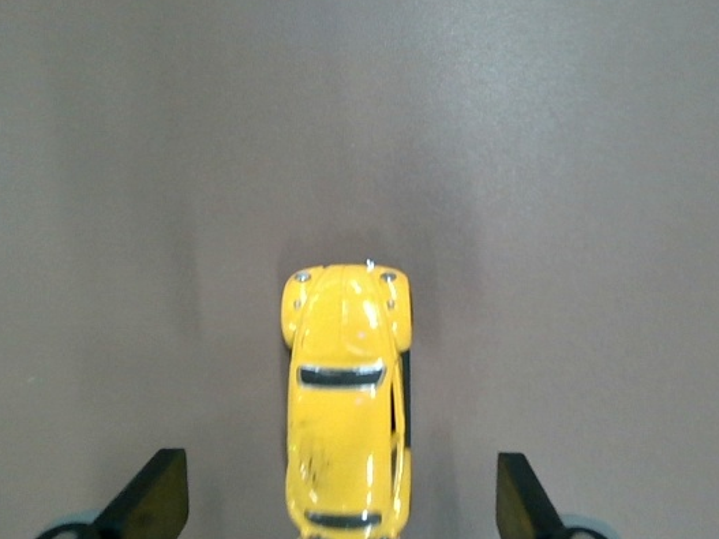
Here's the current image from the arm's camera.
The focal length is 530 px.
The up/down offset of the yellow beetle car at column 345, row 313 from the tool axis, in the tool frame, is 45 mm up.
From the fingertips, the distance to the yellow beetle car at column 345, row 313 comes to 47 mm.
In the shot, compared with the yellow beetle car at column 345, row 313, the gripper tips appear lower.
